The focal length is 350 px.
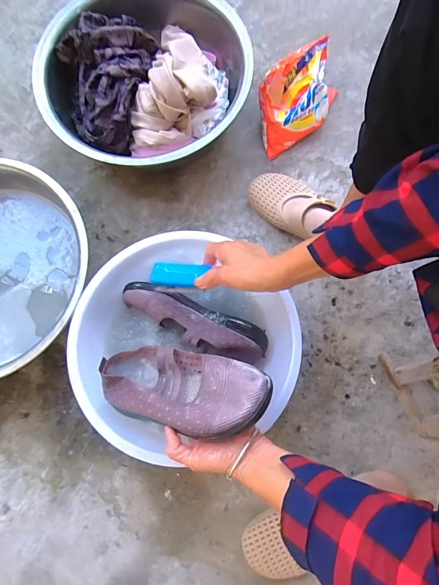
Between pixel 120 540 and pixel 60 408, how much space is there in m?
0.236

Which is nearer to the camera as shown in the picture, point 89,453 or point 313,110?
point 89,453

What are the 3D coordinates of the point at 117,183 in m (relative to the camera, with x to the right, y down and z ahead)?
(-0.207, -0.222, 0.722)

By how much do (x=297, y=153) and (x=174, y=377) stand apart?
0.521 meters

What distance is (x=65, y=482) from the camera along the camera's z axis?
58.6 cm

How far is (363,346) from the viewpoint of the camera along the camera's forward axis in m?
0.609

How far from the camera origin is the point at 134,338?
59.1cm

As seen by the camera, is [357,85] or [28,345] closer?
[28,345]

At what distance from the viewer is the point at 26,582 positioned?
53.7cm

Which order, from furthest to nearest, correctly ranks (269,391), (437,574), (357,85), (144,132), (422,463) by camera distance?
1. (357,85)
2. (144,132)
3. (422,463)
4. (269,391)
5. (437,574)

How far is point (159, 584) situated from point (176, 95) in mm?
789

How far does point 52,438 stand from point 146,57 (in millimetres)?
738

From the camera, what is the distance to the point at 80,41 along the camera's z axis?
0.637m

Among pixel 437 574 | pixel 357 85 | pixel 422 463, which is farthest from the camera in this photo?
pixel 357 85

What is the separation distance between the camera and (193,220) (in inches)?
27.53

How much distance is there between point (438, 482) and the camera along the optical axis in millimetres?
557

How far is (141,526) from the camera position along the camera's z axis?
56.1 centimetres

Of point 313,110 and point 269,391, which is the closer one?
point 269,391

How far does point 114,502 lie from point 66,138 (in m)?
0.617

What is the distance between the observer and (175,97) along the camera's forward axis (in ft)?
1.984

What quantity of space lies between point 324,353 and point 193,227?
0.344m

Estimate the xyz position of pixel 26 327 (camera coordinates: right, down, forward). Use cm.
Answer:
(-33.0, 6.1, 60.9)

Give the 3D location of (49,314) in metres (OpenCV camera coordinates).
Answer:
(-0.296, 0.038, 0.618)
